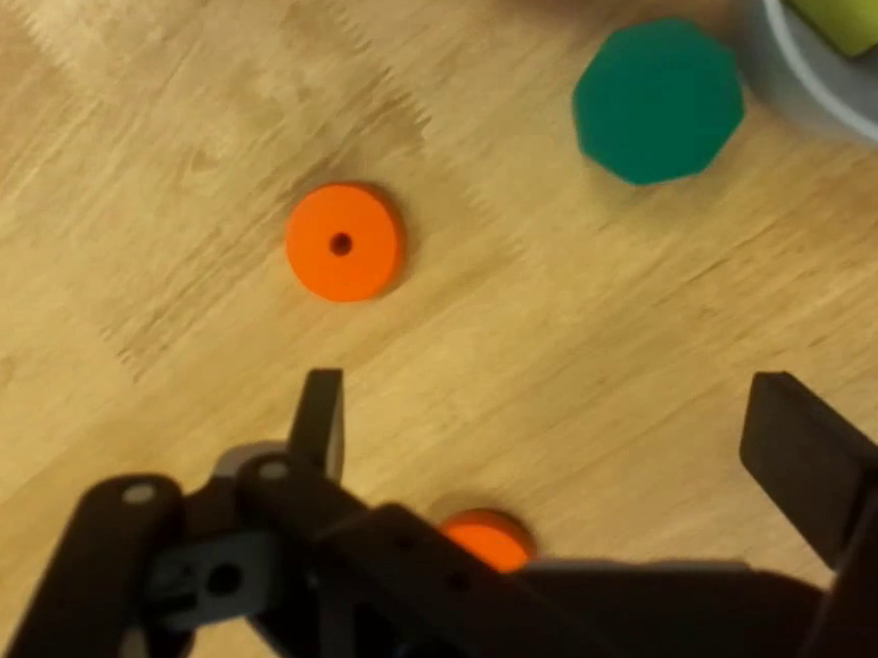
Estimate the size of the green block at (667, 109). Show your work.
Actual size ≈ 3.7 cm
Edge pixels: (594, 58), (722, 147)
Apparent size = √((722 - 594)² + (147 - 58)²) = 156 px
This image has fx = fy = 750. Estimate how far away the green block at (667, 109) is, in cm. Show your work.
Distance from the camera = focal length · actual size / apparent size = 750 · 3.7 / 156 = 17.8 cm
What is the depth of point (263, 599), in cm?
11.6
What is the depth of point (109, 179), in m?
0.25
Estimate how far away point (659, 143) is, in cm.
17.9
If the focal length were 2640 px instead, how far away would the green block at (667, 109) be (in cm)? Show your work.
Distance from the camera = focal length · actual size / apparent size = 2640 · 3.7 / 156 = 62.6 cm
